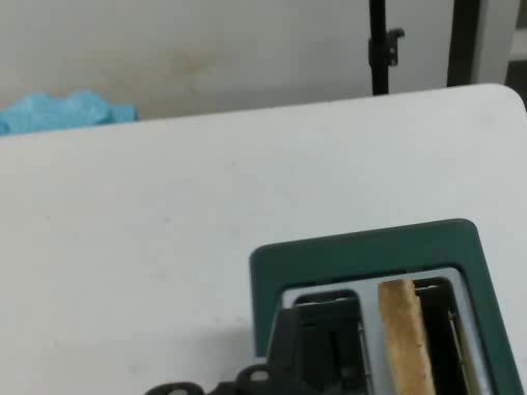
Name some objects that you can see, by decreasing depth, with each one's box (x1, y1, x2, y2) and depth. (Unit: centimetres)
- black metal stand: [368, 0, 405, 95], 76.5 cm
- blue cloth: [0, 90, 138, 136], 74.3 cm

